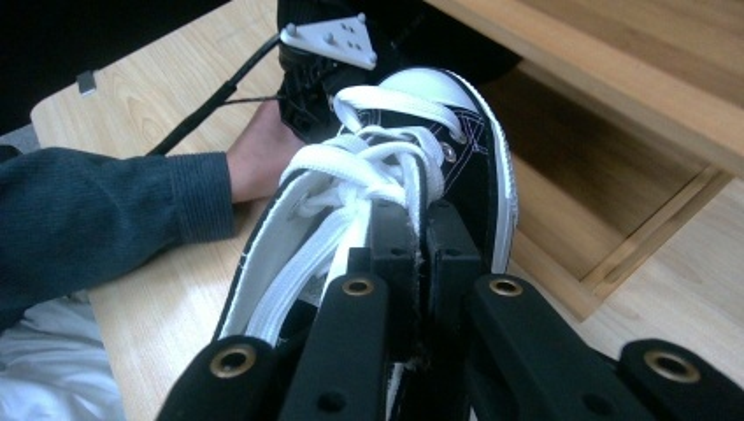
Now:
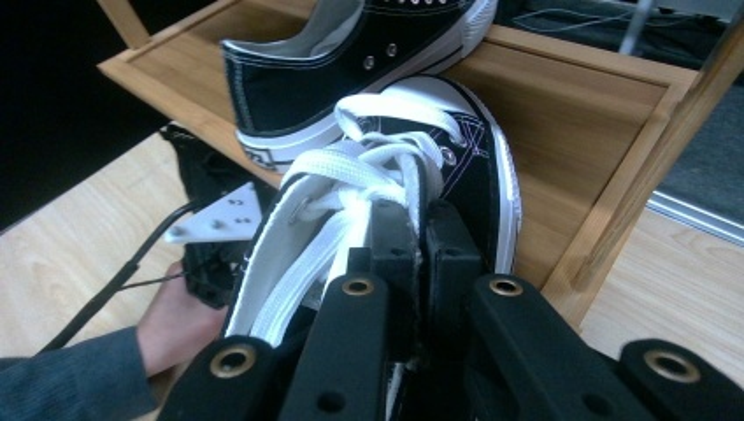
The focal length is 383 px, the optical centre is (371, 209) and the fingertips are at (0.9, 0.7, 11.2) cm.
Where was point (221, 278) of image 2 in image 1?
[319, 112]
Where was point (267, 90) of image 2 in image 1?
out of view
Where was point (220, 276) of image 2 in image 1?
[318, 108]
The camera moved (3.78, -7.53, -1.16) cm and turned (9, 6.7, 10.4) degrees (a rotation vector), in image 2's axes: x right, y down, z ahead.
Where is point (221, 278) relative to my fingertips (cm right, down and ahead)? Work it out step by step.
In image 1: (319, 112)
Lens distortion: small
Corrected for the turn = (319, 112) rotated by (-9, -6.7, -10.4) degrees = (263, 187)
Parallax in y = 187 - 278 = -91 px
Pixels from centre = 187 - 209 = -22 px
Depth = (focal length * move down - pixels from centre * move ahead) / parallax = (383 * (-7.53) - (-22) * (-1.16)) / (-91) = (-2883.99 - 25.52) / (-91) = -2909.51 / (-91) = 32.0 cm
Right of the camera = (x - centre x) * depth / focal length = (221 - 371) * 32.0 / 383 = -12.5 cm
Down from the camera = (y - centre y) * depth / focal length = (278 - 209) * 32.0 / 383 = 5.8 cm
Offset = (right, down, depth) - fingertips = (-12.5, 5.8, 32.0) - (0.9, 0.7, 11.2) = (-13.4, 5.1, 20.8) cm
Is that point where the fingertips would close? no
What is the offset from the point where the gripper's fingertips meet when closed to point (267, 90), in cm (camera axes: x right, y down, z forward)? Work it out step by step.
In image 1: out of view, so can't triangulate
Depth by eye: about 20.4 cm
Right of the camera = (x - centre x) * depth / focal length = (267 - 371) * 20.4 / 383 = -5.5 cm
Down from the camera = (y - centre y) * depth / focal length = (90 - 209) * 20.4 / 383 = -6.3 cm
Offset = (right, down, depth) - fingertips = (-5.5, -6.3, 20.4) - (0.9, 0.7, 11.2) = (-6.4, -7.0, 9.2) cm
Is that point where the fingertips would close? no
